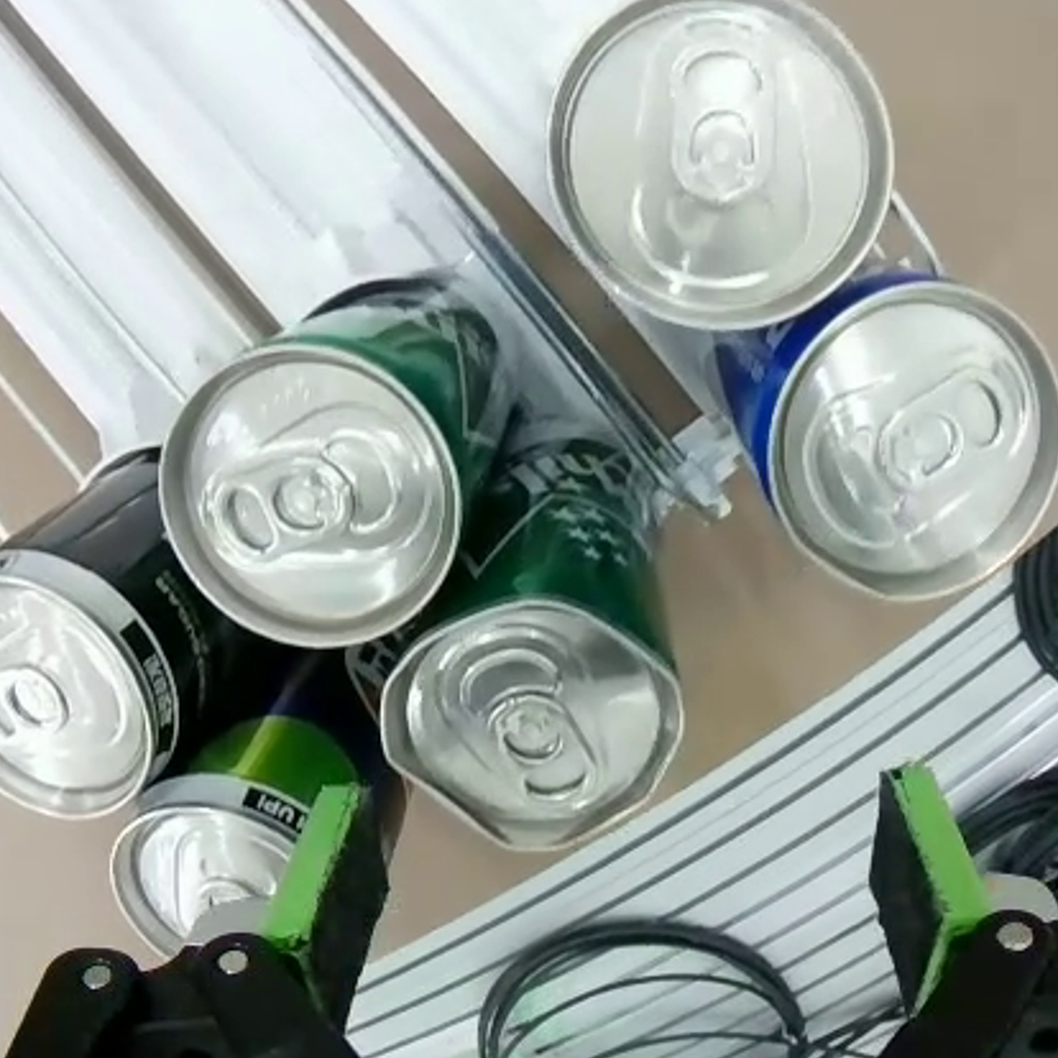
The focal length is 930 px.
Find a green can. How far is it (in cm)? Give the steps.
Position in the image: (328, 461)
Endpoints: (273, 338), (433, 594)
Size in the image = √((433 - 273)² + (594 - 338)²) = 302 px
Real size ≈ 4.8 cm
Depth = focal length × real size / size in the image = 930 × 4.8 / 302 = 14.8 cm
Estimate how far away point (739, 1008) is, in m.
0.538
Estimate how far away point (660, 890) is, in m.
0.512
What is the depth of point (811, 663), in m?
0.301
